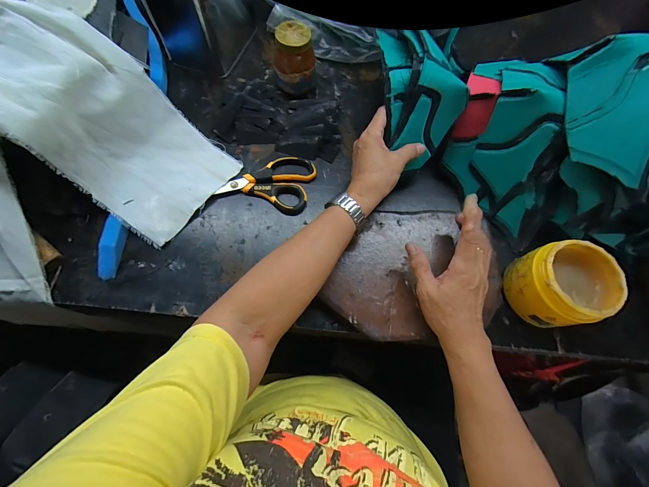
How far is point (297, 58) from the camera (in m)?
0.44
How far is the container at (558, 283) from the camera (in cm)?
36.1
